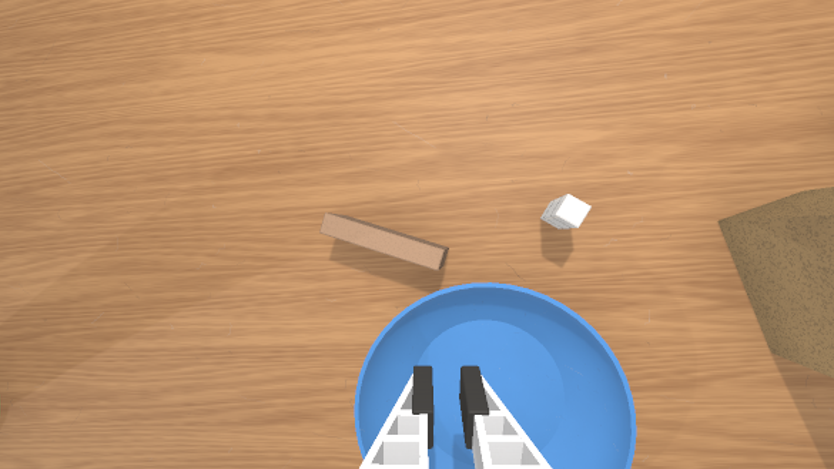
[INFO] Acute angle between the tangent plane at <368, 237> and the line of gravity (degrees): 90
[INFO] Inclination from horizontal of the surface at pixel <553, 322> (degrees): 49
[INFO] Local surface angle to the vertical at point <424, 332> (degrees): 49
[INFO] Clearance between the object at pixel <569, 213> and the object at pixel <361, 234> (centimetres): 7.0
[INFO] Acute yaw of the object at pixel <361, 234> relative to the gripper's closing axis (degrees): 16
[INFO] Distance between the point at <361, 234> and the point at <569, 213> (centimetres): 13.0
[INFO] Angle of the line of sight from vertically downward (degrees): 9
